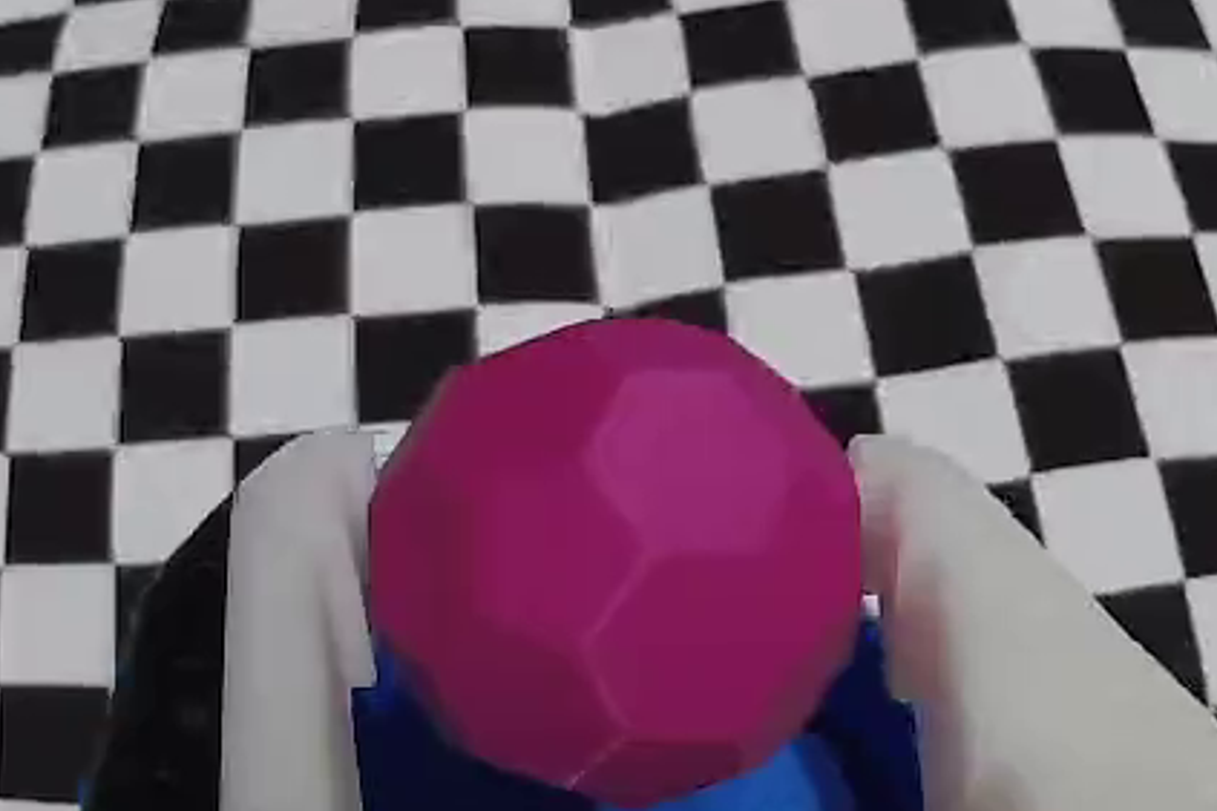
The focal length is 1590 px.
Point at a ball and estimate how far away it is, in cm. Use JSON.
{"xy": [611, 521], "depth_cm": 10.2}
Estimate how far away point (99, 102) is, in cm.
27.8
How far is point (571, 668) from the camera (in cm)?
9.9
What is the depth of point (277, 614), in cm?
9.6
